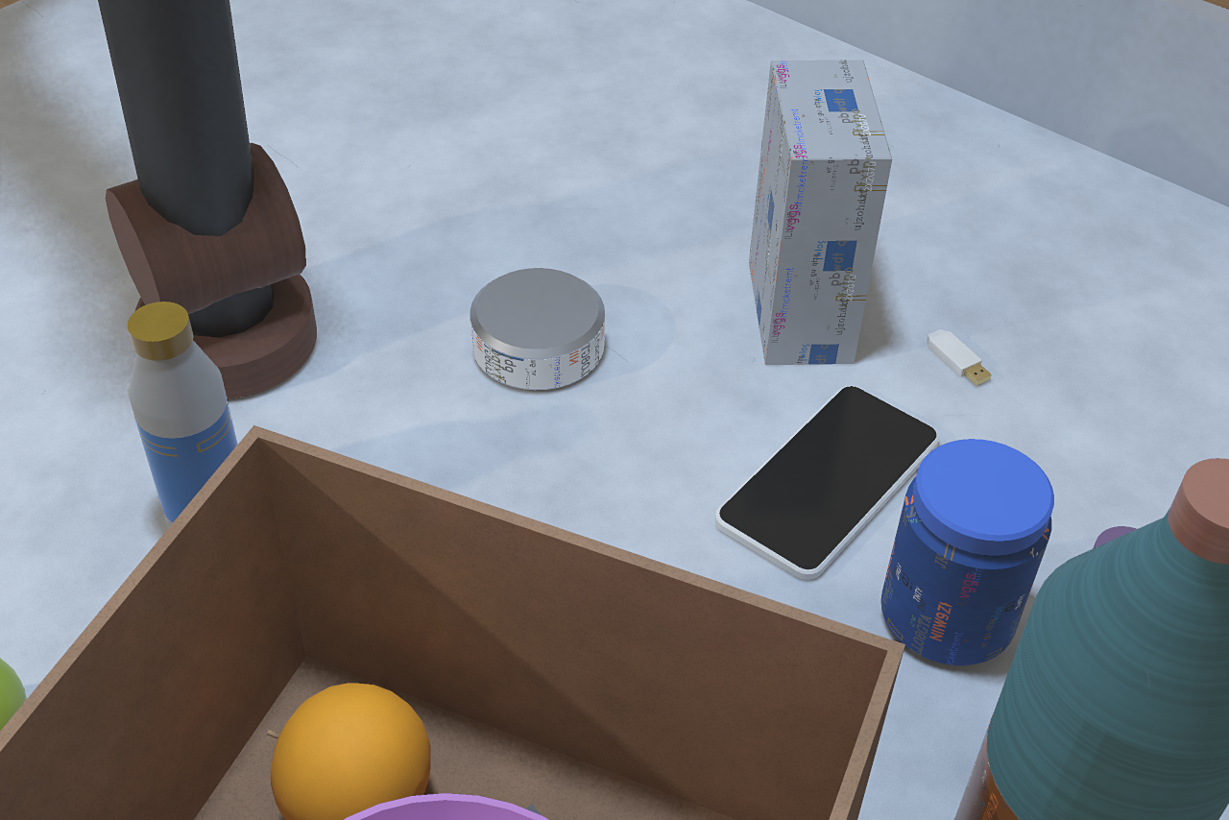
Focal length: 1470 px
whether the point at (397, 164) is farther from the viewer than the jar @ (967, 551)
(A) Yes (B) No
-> A
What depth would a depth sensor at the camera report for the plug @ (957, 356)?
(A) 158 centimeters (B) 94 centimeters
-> B
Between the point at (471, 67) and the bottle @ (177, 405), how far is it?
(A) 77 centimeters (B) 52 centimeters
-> B
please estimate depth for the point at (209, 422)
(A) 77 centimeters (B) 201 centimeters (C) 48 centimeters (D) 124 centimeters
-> A
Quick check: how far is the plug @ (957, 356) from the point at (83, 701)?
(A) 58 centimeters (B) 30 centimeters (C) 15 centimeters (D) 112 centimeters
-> A
